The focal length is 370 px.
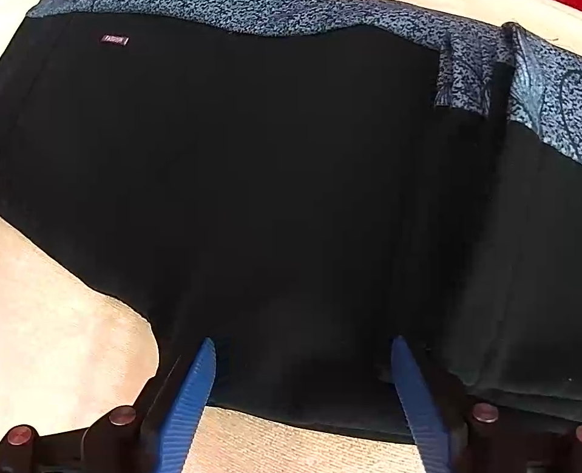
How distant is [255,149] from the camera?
6.21 inches

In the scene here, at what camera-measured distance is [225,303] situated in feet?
0.471

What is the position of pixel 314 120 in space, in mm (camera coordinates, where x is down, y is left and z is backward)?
(-48, -9, -152)

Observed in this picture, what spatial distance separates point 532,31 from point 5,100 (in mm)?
348

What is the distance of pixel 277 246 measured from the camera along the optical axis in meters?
0.143

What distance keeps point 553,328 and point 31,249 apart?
26.3 centimetres

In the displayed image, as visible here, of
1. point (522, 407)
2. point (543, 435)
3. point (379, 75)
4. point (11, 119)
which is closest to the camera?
point (543, 435)

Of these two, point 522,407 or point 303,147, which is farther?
point 303,147

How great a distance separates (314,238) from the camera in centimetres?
14.1

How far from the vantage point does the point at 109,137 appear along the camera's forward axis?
182mm

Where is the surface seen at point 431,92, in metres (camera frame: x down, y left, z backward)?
(-0.061, -0.058, -0.142)

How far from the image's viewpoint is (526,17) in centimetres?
15.0

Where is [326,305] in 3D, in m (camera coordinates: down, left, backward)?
(0.025, -0.013, -0.133)

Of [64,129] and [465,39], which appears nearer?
[465,39]

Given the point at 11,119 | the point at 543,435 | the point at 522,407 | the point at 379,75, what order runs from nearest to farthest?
the point at 543,435, the point at 522,407, the point at 379,75, the point at 11,119

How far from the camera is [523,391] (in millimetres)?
104

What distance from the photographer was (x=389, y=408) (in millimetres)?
120

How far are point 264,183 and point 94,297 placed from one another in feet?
0.339

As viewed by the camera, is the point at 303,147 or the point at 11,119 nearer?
the point at 303,147

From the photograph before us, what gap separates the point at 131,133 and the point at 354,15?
12.7 cm

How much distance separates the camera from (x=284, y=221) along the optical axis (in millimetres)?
145

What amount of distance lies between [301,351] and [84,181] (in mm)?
143

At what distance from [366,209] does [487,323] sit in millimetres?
61
